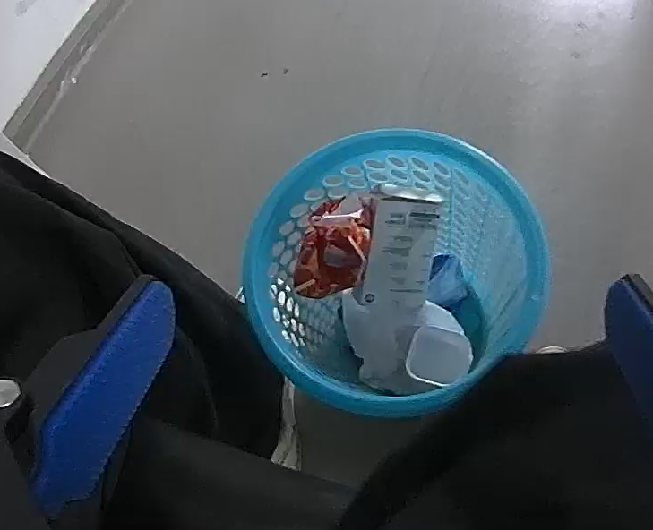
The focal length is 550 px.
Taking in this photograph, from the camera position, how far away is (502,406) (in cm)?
18.3

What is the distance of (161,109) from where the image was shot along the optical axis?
3.027 ft

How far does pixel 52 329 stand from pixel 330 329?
41.9cm

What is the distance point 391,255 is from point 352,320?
95 mm

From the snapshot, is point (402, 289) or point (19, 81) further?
point (19, 81)

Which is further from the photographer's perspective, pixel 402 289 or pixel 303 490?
pixel 402 289

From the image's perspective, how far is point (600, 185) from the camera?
0.70 m

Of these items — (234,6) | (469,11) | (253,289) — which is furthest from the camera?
(234,6)

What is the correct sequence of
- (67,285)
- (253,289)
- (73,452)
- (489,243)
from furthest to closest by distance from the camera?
(489,243) → (253,289) → (67,285) → (73,452)

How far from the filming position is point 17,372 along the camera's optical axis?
22.7 centimetres

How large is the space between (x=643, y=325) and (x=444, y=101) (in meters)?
0.77

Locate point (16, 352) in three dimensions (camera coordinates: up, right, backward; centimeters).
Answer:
(-5.0, -14.8, -23.4)

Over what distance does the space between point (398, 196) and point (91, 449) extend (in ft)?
1.59

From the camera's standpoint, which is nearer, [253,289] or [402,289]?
[253,289]

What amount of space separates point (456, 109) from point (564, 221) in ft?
0.80

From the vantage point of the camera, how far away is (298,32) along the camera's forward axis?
92.8cm

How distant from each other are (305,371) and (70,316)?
21.9 centimetres

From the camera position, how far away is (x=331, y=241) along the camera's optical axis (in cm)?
52.1

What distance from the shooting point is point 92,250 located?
0.988 feet

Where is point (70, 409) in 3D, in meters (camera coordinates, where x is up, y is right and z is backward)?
(-0.025, -0.040, -0.078)

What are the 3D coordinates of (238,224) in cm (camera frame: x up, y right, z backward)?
(5.7, -12.9, -80.7)

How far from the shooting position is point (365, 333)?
0.61 metres

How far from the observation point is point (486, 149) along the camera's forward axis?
30.01 inches
